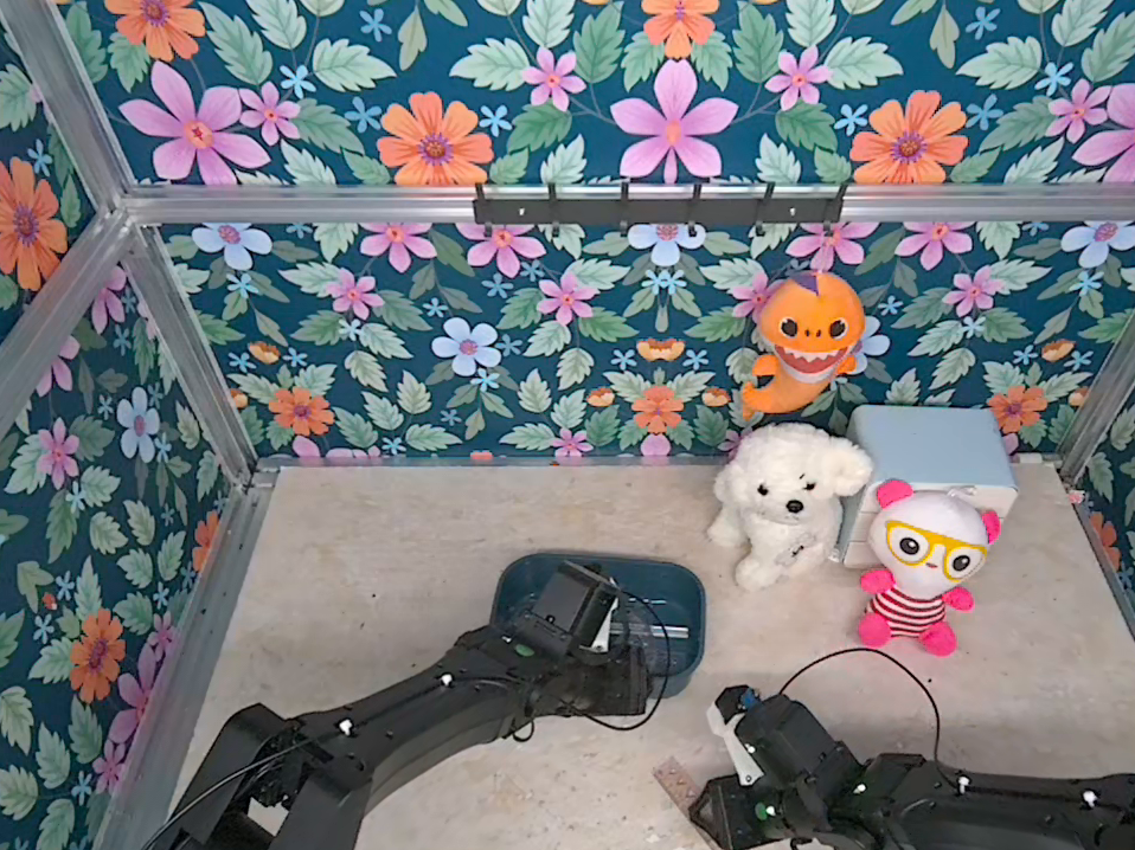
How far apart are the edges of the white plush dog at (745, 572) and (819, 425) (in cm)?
21.0
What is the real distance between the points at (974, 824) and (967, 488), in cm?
50.5
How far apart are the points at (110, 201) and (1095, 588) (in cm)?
125.0
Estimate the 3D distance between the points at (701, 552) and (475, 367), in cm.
38.5
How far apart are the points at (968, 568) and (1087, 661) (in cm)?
22.0
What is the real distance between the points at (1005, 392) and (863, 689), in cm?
47.9
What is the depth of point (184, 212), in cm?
94.1
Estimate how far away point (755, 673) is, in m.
1.03
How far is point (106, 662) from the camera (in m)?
0.97
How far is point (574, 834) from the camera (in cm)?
89.8
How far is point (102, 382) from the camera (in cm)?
96.4
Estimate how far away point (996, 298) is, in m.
1.07
